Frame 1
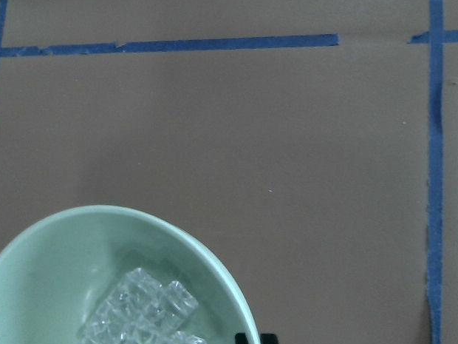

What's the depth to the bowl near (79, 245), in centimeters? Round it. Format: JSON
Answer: {"estimate_cm": 20}
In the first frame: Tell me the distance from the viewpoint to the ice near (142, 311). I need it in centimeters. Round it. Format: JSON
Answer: {"estimate_cm": 21}
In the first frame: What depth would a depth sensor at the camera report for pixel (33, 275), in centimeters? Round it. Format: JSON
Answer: {"estimate_cm": 20}
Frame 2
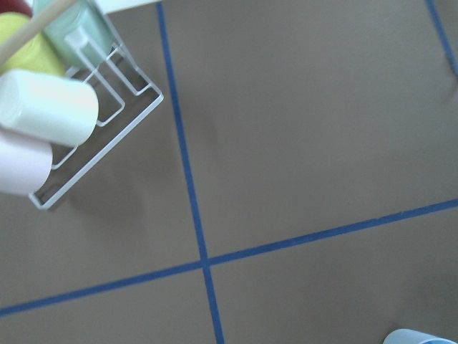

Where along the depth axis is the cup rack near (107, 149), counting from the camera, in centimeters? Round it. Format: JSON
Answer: {"estimate_cm": 45}
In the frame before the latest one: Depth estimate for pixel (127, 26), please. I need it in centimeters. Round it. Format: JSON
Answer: {"estimate_cm": 31}
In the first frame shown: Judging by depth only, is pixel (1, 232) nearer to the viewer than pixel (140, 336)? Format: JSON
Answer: {"estimate": false}
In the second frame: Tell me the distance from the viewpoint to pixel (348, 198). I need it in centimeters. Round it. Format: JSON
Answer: {"estimate_cm": 43}
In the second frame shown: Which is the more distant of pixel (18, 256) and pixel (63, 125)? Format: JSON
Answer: {"estimate": "pixel (18, 256)"}
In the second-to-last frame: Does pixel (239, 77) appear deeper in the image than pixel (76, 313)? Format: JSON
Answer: {"estimate": true}
